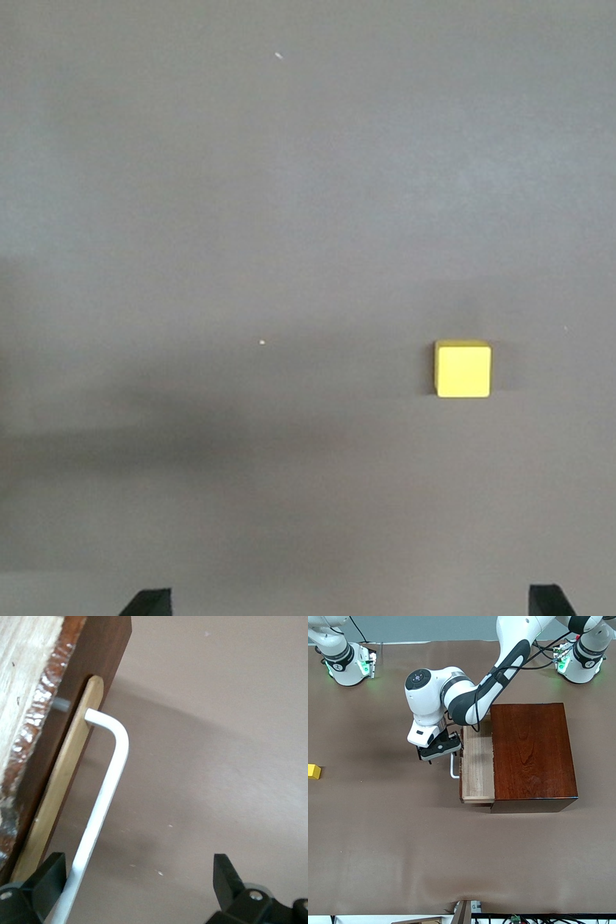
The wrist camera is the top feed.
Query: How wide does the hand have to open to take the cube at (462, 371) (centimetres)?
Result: 5.5 cm
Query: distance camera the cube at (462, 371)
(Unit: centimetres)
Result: 58.3 cm
